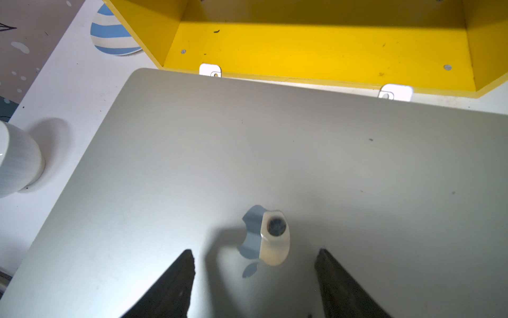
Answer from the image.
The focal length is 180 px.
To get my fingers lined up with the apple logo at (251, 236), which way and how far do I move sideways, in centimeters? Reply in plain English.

0.3 cm left to line up with the apple logo at (251, 236).

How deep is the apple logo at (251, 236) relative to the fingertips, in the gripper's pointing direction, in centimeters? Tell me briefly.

1.4 cm.

